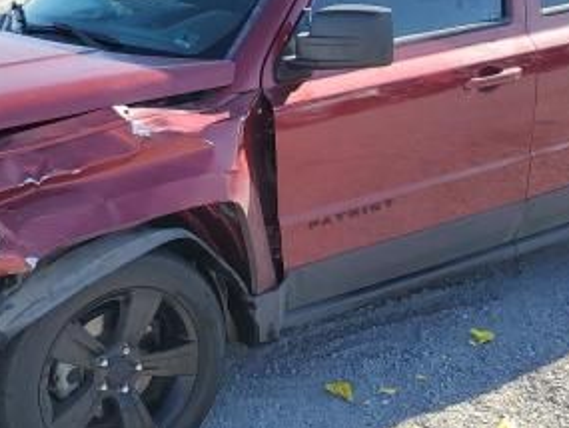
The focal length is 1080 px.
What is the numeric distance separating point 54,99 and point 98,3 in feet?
3.56

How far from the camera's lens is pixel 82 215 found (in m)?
3.17

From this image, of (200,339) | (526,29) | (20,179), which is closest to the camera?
(20,179)

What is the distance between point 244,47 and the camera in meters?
3.63

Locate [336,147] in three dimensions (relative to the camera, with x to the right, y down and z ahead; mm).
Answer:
(182, -236, 3801)

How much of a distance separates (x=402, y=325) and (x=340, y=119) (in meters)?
1.35

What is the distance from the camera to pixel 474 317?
489cm

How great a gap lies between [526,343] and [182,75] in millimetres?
2040

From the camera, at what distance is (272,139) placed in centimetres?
363

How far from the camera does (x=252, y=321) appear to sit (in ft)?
12.4

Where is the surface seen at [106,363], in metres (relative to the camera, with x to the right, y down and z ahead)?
(-0.57, 0.48, 3.46)

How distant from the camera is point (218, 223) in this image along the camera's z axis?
360cm

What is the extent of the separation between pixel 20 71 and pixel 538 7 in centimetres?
216

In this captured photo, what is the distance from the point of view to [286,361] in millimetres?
4471

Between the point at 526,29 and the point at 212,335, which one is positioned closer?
the point at 212,335

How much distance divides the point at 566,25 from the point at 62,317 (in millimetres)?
2470

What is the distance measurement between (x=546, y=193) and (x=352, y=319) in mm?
1001

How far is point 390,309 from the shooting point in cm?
495

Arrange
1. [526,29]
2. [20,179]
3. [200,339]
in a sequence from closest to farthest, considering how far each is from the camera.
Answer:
[20,179]
[200,339]
[526,29]

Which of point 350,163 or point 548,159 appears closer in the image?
point 350,163

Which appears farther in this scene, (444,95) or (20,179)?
(444,95)

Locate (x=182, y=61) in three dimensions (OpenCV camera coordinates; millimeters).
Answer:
(-346, -519, 3623)

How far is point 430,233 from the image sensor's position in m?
4.24
